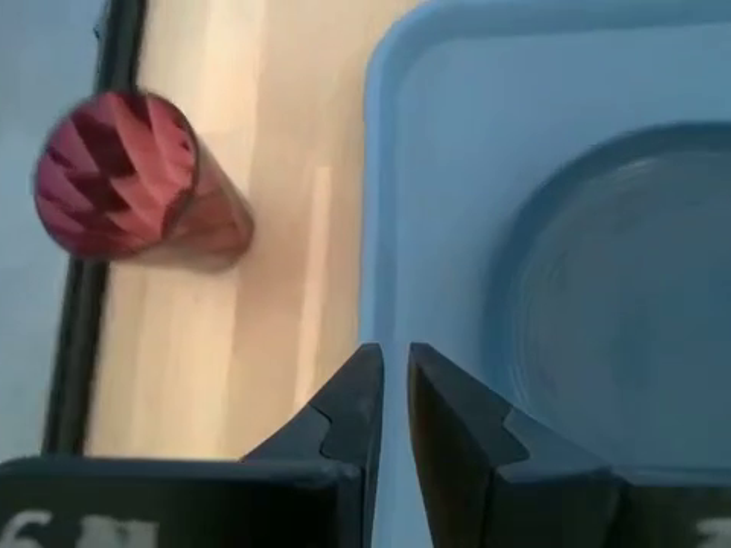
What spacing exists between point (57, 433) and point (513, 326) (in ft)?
1.04

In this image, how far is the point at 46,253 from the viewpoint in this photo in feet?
4.20

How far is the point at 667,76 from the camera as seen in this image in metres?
0.33

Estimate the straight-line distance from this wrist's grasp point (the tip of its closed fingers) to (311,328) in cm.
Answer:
22.8

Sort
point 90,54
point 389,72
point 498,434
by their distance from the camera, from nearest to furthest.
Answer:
point 498,434 → point 389,72 → point 90,54

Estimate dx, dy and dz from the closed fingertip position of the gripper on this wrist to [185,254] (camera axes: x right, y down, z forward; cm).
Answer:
(-11.3, -3.1, 17.7)

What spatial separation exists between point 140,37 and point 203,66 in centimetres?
6.2

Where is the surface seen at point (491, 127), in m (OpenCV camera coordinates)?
(0.085, -0.100, 0.340)

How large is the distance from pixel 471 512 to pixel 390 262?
0.873ft

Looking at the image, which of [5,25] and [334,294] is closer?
[334,294]

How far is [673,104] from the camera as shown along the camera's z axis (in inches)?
12.89

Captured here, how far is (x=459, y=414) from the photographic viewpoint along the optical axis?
7.2 centimetres

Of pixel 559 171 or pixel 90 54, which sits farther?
pixel 90 54

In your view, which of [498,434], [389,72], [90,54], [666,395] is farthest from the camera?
[90,54]

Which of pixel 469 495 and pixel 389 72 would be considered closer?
pixel 469 495

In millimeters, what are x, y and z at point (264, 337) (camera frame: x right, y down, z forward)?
(-70, 43, 336)

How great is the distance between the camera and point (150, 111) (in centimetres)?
25.4

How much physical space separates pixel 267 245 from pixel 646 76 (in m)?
0.28

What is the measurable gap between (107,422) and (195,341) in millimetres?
85

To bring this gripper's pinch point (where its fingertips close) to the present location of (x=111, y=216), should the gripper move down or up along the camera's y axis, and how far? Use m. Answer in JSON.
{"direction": "up", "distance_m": 0.052}

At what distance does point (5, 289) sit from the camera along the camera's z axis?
1.28m

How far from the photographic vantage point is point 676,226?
0.32m

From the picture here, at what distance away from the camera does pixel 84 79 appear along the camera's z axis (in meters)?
1.37

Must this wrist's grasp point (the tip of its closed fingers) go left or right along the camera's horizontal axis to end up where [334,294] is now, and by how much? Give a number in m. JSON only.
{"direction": "left", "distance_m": 0.027}

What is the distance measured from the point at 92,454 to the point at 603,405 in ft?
1.12

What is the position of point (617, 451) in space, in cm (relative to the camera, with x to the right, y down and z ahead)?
(15.0, 10.6, 29.6)

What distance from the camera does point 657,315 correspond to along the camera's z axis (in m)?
0.31
